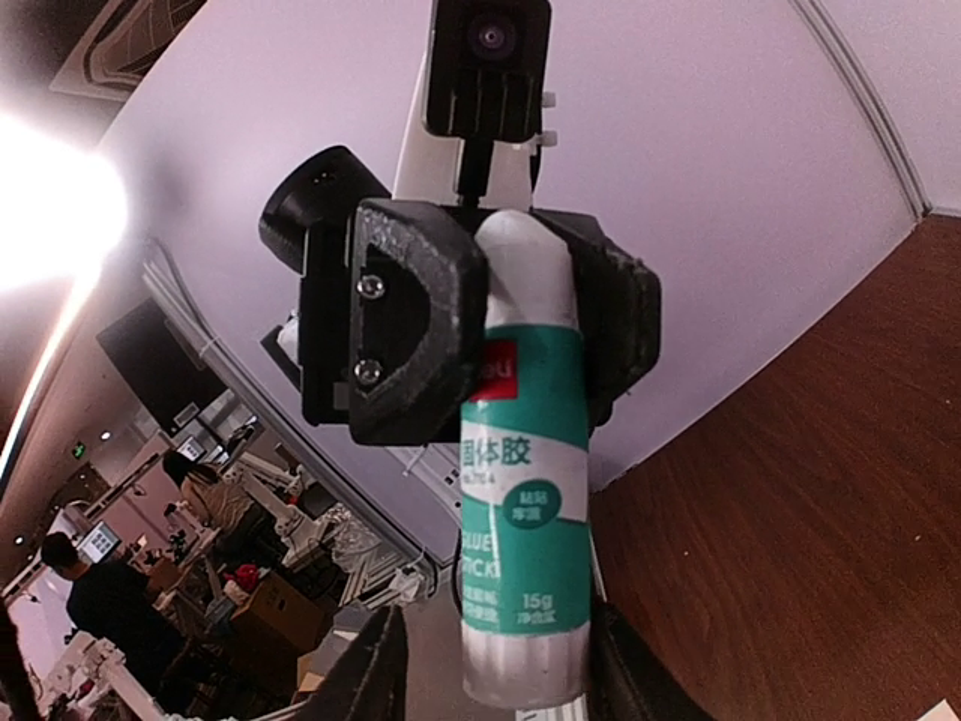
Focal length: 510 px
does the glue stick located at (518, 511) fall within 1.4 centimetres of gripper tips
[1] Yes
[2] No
[2] No
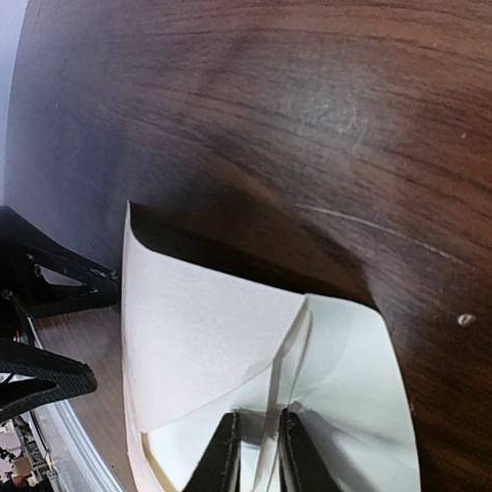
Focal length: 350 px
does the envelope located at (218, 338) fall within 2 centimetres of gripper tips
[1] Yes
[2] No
[2] No
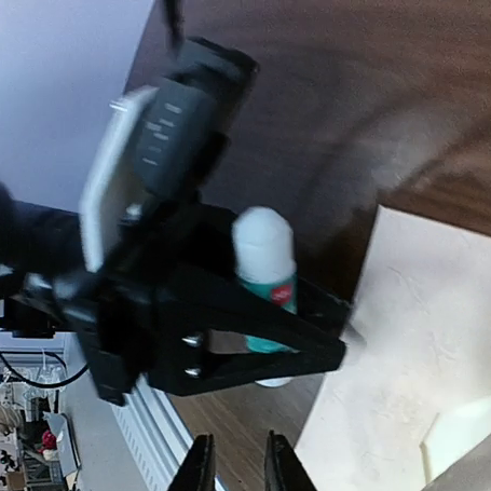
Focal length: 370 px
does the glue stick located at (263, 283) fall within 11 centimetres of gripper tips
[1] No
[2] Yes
[2] Yes
